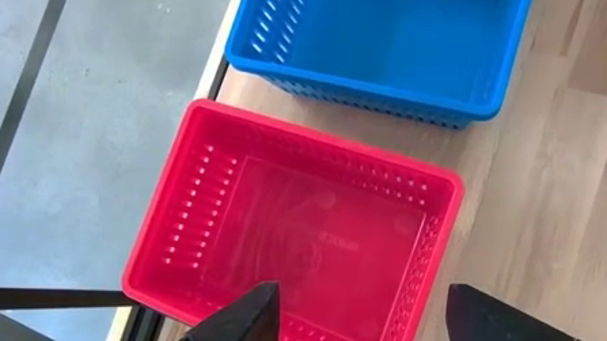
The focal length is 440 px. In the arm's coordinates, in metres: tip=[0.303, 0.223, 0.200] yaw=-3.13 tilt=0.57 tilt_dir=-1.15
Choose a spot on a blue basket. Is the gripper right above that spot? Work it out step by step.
Blue basket: at (393, 46)
Going straight down, the gripper lands at: (409, 305)
Error right in the image ≈ -0.012 m
Error up in the image ≈ 0.188 m
Image right, in the arm's axes = (cos(yaw), sin(yaw)) = (cos(-3.13), sin(-3.13)) = (-1.000, -0.012)
Image up, in the arm's axes = (-sin(yaw), cos(yaw)) = (0.012, -1.000)
Move = error right × image right + error up × image up = -0.012 × (-1.000, -0.012) + 0.188 × (0.012, -1.000) = (0.014, -0.188) m
Target = tip + move = (0.303, 0.223) + (0.014, -0.188) = (0.317, 0.035) m
Distance to move = √(0.014² + (-0.188)²) = 0.189 m
Lined up (within 0.02 m)? 0.189 ≥ 0.02, so no
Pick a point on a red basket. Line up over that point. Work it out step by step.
Red basket: at (303, 209)
Going straight down, the gripper lands at: (409, 305)
Error right in the image ≈ -0.075 m
Error up in the image ≈ 0.065 m
Image right, in the arm's axes = (cos(yaw), sin(yaw)) = (cos(-3.13), sin(-3.13)) = (-1.000, -0.012)
Image up, in the arm's axes = (-sin(yaw), cos(yaw)) = (0.012, -1.000)
Move = error right × image right + error up × image up = -0.075 × (-1.000, -0.012) + 0.065 × (0.012, -1.000) = (0.076, -0.064) m
Target = tip + move = (0.303, 0.223) + (0.076, -0.064) = (0.379, 0.159) m
Distance to move = √(0.076² + (-0.064)²) = 0.099 m
Already lined up (within 0.02 m)? 0.099 ≥ 0.02, so no
